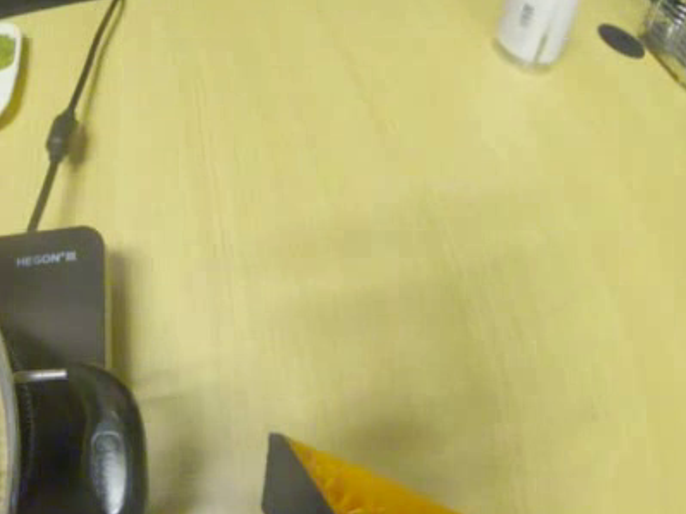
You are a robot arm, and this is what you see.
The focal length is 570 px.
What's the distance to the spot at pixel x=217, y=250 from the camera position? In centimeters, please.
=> 34.2cm.
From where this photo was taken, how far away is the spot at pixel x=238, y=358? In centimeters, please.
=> 31.0cm.
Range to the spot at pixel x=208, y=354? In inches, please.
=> 12.1in.
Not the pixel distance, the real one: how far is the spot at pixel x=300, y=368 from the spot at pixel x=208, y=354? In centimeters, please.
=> 5.3cm.
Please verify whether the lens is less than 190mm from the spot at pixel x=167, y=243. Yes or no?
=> No.
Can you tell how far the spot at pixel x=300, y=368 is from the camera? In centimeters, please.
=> 31.2cm.
